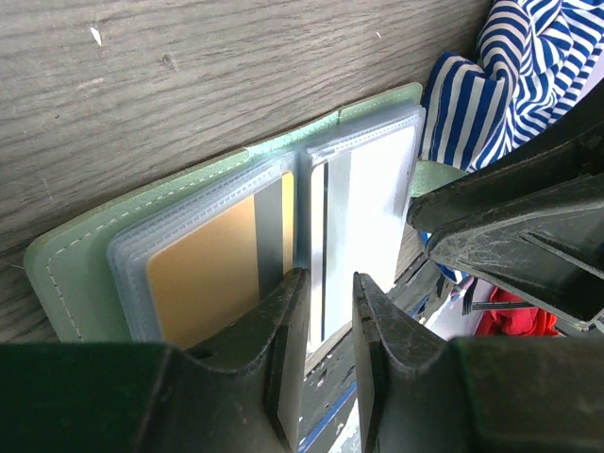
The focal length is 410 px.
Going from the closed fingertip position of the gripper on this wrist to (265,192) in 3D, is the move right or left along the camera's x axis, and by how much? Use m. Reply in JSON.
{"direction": "left", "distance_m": 0.020}

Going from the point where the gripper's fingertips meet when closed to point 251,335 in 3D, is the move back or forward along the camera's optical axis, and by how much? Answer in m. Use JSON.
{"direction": "back", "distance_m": 0.062}

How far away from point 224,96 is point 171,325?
0.058 meters

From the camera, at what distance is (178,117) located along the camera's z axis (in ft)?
0.316

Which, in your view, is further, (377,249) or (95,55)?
(377,249)

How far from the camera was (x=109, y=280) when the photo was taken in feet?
0.300

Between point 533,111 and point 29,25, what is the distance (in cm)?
31.7

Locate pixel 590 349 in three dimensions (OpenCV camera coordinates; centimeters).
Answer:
(2.4, 1.0, 3.2)

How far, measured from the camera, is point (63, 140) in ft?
0.260

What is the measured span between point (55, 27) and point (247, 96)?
4.7 cm

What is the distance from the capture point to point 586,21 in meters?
0.261

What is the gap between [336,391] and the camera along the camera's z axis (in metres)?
0.257

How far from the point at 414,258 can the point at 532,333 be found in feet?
1.869

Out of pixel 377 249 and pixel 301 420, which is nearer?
pixel 377 249

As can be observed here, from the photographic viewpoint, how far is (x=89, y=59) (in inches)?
3.04

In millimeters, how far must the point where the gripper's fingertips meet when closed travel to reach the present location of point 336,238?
15

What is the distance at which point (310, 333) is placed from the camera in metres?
0.164

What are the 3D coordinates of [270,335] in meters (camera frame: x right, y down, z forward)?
(-0.006, 0.023, 0.086)

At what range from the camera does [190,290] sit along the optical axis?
0.104m

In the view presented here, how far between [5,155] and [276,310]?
6.3cm

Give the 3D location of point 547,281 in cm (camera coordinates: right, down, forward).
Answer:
(10.6, 2.4, 16.7)

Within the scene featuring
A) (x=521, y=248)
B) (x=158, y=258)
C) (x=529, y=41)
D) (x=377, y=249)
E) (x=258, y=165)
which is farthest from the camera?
(x=529, y=41)

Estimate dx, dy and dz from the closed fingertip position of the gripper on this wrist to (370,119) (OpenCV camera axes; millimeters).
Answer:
(16, -59, 1)

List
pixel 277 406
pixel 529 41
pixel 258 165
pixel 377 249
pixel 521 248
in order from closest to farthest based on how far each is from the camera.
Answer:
pixel 277 406 → pixel 258 165 → pixel 521 248 → pixel 377 249 → pixel 529 41

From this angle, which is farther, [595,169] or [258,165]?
[595,169]

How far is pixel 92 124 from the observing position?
0.082 metres

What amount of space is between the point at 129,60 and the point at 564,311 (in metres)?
0.179
